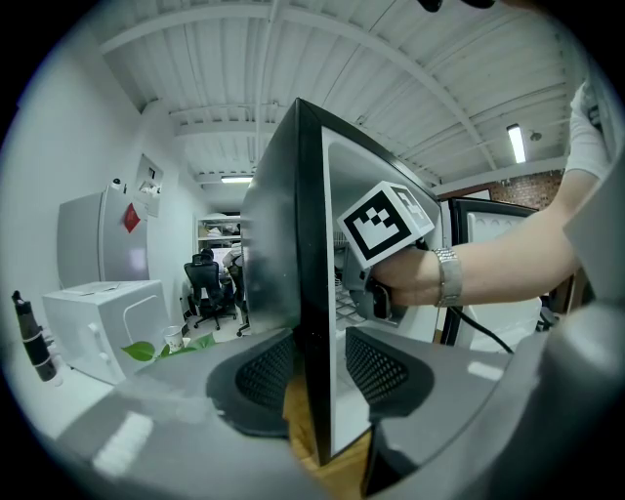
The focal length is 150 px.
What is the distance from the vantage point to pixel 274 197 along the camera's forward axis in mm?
109

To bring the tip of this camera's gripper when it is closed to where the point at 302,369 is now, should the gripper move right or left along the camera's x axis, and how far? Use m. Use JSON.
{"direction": "left", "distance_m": 0.021}

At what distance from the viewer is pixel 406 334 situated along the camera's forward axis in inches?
14.93

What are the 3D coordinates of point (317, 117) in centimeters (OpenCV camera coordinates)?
(-0.1, -10.7, 9.1)

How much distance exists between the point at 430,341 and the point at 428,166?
12.667ft

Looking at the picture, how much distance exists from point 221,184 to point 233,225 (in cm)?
119.1

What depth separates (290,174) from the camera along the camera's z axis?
101mm

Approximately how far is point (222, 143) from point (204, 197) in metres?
1.868

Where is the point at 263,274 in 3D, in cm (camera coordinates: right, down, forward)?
(-5.3, 2.0, 13.5)

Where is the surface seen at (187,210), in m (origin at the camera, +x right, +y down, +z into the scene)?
(-2.605, -0.869, 2.286)

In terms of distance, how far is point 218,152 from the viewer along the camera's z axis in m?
2.109

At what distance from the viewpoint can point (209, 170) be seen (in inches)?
101.82

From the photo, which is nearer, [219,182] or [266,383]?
[266,383]

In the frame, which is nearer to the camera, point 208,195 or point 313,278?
point 313,278

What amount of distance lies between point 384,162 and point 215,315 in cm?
297.7

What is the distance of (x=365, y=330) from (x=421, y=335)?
0.422m

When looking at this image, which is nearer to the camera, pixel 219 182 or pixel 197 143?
pixel 197 143

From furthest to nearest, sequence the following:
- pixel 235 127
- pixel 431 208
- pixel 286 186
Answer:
pixel 235 127 → pixel 431 208 → pixel 286 186

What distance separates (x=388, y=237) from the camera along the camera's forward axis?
130 mm

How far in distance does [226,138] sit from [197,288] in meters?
2.467

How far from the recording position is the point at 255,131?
5.322 ft

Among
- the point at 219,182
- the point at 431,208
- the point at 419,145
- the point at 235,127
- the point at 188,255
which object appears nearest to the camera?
the point at 431,208

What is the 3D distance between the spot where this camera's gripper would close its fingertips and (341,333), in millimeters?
67

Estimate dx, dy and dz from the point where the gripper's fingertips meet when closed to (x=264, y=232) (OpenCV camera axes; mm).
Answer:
(-57, -73, 18)

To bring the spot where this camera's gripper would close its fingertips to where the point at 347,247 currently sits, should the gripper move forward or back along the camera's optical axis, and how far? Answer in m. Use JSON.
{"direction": "forward", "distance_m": 0.061}

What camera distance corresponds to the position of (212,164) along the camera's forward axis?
2.410 m

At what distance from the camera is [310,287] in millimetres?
91
